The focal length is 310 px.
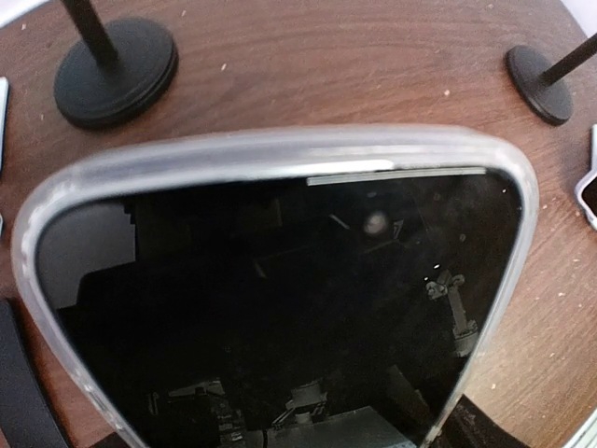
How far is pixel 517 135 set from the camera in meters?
0.263

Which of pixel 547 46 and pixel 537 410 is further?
pixel 547 46

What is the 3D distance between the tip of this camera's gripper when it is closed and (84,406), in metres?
0.191

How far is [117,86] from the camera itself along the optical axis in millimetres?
190

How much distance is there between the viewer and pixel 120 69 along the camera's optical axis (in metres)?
0.192

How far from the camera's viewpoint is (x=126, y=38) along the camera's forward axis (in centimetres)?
19.7

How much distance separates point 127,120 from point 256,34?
0.430 ft

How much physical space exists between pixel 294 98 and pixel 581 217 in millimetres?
339

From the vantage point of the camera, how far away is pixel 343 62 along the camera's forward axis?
0.240 meters

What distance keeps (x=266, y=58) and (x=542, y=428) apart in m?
0.443

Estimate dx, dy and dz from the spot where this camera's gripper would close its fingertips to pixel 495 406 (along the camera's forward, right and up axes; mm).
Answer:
(120, 165, -99)

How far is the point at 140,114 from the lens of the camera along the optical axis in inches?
8.02

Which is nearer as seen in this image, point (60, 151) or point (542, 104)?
point (60, 151)

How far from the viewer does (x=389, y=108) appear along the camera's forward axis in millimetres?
239

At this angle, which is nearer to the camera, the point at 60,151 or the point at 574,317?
the point at 60,151

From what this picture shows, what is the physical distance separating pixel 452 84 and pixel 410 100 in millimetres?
60

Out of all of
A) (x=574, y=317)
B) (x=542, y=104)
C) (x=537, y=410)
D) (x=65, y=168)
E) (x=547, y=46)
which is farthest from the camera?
(x=547, y=46)

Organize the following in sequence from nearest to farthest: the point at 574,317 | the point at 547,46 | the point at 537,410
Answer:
the point at 537,410, the point at 574,317, the point at 547,46

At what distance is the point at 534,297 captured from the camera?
0.773 ft

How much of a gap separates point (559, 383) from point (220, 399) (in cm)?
34.9

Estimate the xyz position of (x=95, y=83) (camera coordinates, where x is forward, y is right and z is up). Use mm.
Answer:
(187, -164, 116)

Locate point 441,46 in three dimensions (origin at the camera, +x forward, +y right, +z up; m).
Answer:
(0.266, 0.140, 0.194)

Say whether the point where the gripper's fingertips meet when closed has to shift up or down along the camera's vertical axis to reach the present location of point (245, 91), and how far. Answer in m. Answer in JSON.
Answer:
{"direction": "up", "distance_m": 0.161}

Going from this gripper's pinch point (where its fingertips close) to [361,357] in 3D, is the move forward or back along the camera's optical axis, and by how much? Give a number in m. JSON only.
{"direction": "back", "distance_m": 0.029}

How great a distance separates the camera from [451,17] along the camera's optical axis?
28.0cm

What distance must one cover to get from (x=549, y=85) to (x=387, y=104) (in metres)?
0.241

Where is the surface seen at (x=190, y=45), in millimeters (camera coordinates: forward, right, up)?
(221, -98, 159)
